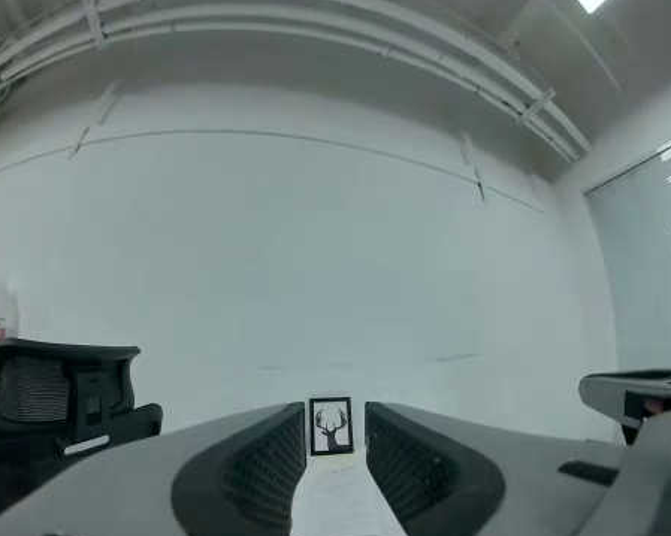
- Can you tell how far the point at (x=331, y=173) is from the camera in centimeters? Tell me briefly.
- Around 109.5 centimetres.
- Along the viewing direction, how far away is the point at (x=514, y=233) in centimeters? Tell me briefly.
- Somewhere near 136.5 centimetres.
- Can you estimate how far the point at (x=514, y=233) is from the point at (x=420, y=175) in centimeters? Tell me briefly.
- It's about 82.7 centimetres.
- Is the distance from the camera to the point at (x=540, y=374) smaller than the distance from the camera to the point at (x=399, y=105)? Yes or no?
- Yes
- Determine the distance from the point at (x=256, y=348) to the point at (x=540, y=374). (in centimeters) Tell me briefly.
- Somewhere around 167.7 centimetres.
